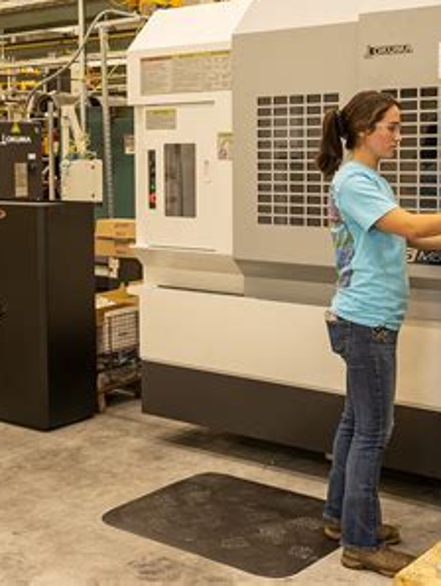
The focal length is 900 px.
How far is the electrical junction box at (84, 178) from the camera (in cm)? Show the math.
Edge pixels: (81, 158), (81, 201)
Physical span ≈ 27.5 cm
Span in the image = 201 − 158 = 43 px
Depth = focal length × physical span / span in the image = 900 × 27.5 / 43 = 575.6 cm
